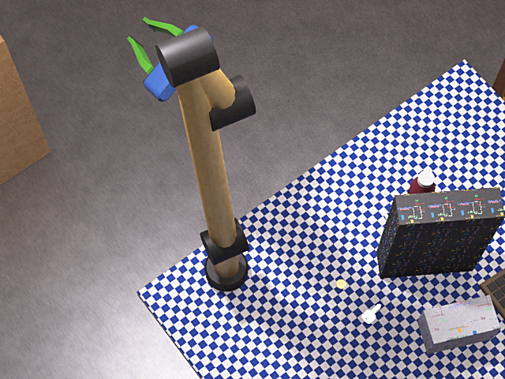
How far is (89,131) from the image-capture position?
9.711 ft

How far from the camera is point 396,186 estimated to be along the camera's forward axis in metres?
2.162

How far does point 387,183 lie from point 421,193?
32.8 centimetres

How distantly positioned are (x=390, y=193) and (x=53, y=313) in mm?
1042

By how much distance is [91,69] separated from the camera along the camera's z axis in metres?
3.034

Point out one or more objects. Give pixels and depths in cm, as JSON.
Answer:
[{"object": "key", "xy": [370, 314], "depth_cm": 205.8}]

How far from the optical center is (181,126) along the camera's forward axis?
2965 millimetres

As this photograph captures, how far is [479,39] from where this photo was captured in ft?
10.078

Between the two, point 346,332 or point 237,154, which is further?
point 237,154

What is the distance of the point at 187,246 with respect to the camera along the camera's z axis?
2.832m

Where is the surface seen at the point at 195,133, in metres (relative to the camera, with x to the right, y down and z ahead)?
(-0.085, -0.084, 1.603)

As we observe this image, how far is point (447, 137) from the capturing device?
2.203 metres

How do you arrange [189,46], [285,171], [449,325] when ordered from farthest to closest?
[285,171], [449,325], [189,46]

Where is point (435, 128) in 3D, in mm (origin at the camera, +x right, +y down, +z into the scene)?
(375, -125, 2211)

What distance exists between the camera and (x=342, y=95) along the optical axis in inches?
118.19

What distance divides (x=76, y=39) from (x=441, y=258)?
1.476 metres

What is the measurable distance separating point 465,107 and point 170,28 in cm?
73.5

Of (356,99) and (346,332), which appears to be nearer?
(346,332)
